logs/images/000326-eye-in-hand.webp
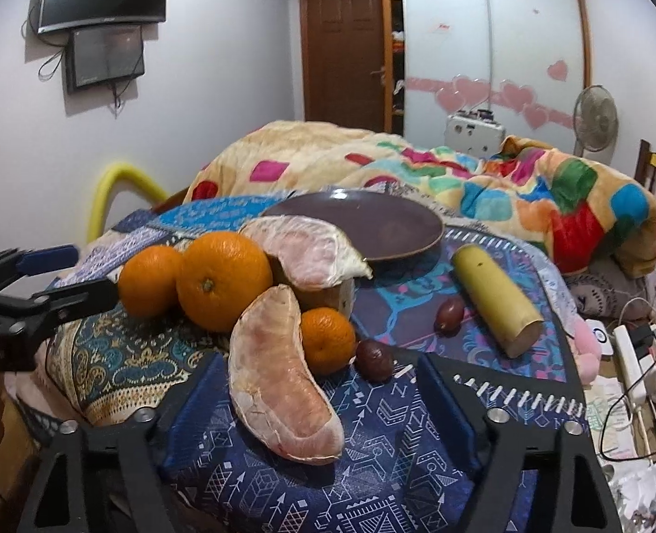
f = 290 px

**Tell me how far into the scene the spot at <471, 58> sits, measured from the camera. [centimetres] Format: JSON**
{"estimate_cm": 142.1}

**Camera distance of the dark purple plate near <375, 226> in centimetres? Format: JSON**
{"estimate_cm": 31.8}

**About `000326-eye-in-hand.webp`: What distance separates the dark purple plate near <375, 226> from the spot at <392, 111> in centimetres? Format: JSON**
{"estimate_cm": 192.4}

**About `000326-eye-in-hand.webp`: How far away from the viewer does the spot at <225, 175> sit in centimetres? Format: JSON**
{"estimate_cm": 73.8}

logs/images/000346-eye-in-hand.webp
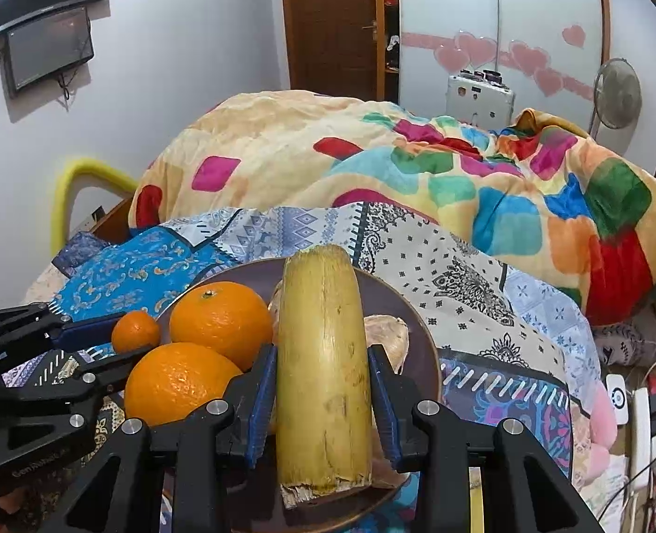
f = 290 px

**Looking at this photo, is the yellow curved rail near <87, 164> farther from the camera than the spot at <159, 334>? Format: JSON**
{"estimate": true}

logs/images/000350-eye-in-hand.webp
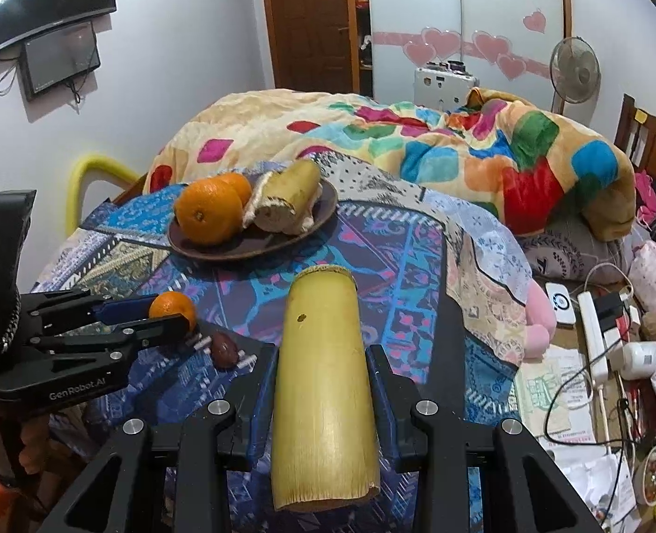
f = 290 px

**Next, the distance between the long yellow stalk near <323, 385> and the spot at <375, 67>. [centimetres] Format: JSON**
{"estimate_cm": 213.4}

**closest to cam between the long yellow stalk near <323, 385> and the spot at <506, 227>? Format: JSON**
{"estimate": "long yellow stalk near <323, 385>"}

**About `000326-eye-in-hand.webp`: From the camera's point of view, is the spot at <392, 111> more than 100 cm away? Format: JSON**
{"estimate": true}

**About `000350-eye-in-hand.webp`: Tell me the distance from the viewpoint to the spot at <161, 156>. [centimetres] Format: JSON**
{"estimate_cm": 71.8}

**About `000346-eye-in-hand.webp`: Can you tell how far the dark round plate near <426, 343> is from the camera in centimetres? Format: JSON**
{"estimate_cm": 16.1}

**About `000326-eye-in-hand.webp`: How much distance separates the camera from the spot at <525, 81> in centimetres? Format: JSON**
{"estimate_cm": 132.9}

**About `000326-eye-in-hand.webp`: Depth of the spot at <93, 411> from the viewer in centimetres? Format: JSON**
{"estimate_cm": 12.6}

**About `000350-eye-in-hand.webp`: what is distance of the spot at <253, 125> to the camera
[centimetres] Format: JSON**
{"estimate_cm": 69.8}

